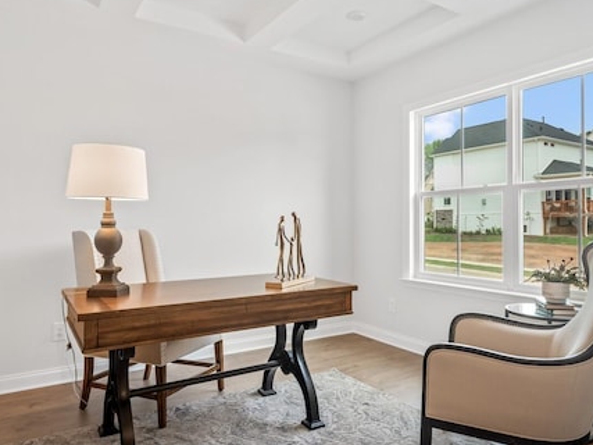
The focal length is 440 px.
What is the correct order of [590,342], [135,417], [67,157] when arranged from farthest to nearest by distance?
[67,157]
[135,417]
[590,342]

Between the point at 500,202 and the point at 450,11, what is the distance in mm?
1409

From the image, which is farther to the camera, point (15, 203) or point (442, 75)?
point (442, 75)

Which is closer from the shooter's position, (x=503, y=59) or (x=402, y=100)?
(x=503, y=59)

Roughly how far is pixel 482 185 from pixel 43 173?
10.5 feet

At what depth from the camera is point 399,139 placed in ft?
13.2

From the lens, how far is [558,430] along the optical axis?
5.42ft

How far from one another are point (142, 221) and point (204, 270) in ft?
2.10

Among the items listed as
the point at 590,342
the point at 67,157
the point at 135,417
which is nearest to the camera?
the point at 590,342

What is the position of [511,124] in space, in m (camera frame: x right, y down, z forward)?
(1.54, -0.70, 3.21)

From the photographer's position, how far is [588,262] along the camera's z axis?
204 centimetres

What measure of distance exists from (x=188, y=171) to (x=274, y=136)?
0.91m

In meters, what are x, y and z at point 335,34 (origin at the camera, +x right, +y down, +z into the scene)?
(0.32, -1.56, 3.67)

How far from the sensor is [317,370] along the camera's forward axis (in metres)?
3.29

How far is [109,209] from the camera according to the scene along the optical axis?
209 centimetres

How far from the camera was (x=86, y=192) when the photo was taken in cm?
200

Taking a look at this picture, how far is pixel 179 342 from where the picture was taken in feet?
7.74

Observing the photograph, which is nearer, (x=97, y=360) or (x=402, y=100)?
(x=97, y=360)

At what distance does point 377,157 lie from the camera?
14.0 ft

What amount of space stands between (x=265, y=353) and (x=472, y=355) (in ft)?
7.36

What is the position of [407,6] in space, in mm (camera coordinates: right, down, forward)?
(803, -1564, 3215)

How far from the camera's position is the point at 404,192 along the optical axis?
13.1 feet

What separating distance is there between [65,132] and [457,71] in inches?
116
